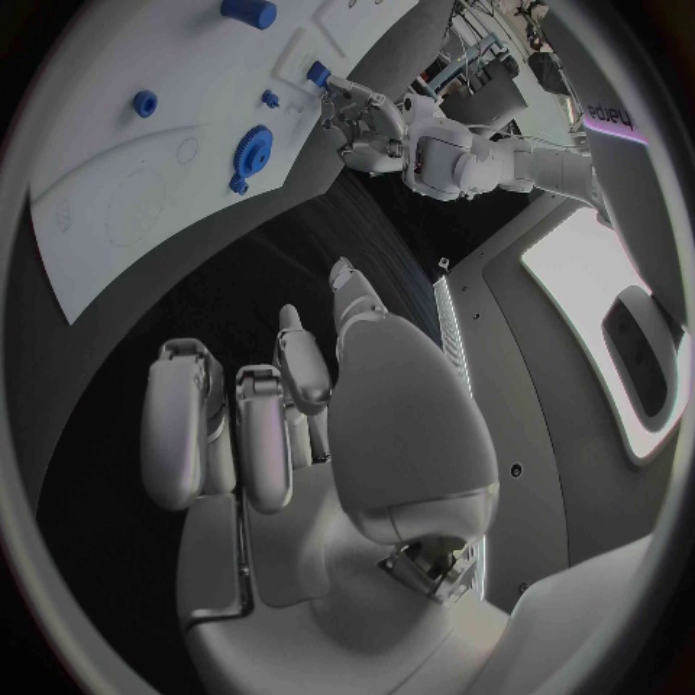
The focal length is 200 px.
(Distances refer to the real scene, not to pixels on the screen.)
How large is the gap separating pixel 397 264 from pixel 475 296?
1.117m

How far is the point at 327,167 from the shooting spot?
1.670 feet

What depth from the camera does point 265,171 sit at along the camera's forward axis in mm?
258

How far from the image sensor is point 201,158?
131mm

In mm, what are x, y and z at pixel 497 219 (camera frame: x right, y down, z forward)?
(2263, -1490, 2084)

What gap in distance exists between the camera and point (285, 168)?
0.309 meters

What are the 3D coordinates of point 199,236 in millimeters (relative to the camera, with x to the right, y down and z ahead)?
(-210, -129, 224)

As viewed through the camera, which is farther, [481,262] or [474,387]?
[481,262]

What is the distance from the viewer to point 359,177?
7.266 ft

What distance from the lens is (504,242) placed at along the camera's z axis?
195.6cm

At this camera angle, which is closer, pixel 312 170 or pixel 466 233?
pixel 312 170

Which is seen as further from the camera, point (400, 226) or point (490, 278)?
point (400, 226)

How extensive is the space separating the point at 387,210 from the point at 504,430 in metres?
2.518

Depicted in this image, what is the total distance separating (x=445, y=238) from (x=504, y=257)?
0.909 m

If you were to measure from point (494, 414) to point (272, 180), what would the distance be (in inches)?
74.75

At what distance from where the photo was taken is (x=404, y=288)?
1891 mm

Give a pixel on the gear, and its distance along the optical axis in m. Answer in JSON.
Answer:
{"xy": [255, 149], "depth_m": 0.176}

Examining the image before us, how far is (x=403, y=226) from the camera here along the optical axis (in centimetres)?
254.2
